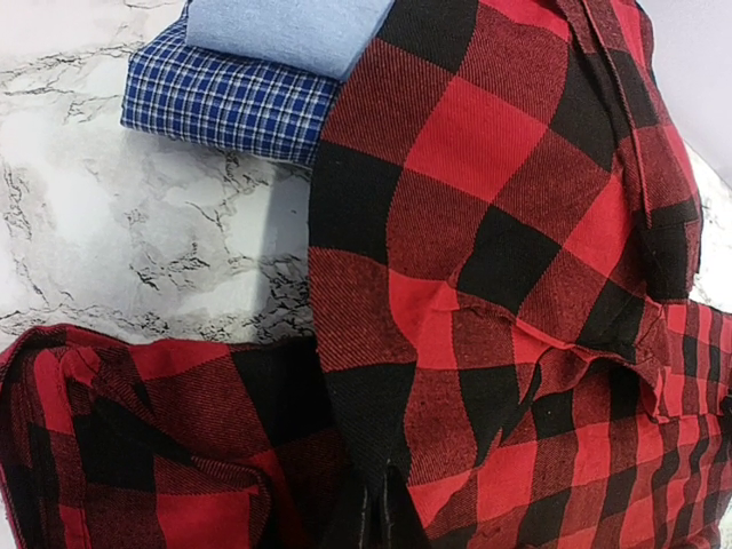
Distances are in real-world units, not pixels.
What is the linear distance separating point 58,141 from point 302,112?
5.14 inches

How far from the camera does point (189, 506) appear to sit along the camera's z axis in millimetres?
123

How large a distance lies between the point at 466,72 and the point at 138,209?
145mm

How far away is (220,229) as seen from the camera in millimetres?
161

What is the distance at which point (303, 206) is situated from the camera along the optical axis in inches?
6.96

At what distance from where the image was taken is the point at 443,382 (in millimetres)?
145

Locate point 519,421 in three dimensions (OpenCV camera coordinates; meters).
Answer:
(0.081, 0.077, 0.193)

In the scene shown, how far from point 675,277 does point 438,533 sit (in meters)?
0.16

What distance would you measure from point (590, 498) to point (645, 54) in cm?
28.1

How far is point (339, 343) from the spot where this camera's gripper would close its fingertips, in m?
0.04

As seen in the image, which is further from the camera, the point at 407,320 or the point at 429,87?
the point at 407,320

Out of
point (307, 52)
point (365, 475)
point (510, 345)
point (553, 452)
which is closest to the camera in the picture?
point (365, 475)

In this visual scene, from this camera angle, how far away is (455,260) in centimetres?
14.9

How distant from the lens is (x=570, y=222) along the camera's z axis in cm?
14.3

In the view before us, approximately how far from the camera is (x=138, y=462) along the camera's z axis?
0.397 feet

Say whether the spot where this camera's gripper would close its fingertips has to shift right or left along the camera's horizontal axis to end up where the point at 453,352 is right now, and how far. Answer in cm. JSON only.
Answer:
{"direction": "right", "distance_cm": 3.1}

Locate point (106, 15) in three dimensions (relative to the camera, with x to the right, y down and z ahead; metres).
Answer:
(-0.156, -0.156, 0.151)

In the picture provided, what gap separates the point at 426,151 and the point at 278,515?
15.4 centimetres

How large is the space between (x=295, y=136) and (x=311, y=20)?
1.64 inches

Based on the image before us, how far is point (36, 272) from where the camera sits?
127 mm

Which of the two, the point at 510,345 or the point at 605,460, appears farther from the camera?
the point at 605,460

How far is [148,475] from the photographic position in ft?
0.40

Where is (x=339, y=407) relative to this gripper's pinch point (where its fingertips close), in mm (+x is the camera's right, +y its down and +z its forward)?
(-10, -19, 9)

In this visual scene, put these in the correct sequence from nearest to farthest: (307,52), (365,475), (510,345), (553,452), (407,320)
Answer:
1. (365,475)
2. (307,52)
3. (407,320)
4. (510,345)
5. (553,452)

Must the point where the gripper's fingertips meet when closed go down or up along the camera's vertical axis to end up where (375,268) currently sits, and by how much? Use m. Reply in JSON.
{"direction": "up", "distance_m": 0.058}

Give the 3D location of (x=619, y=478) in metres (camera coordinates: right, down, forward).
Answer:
(0.180, 0.143, 0.217)

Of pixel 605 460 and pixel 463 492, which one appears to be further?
pixel 605 460
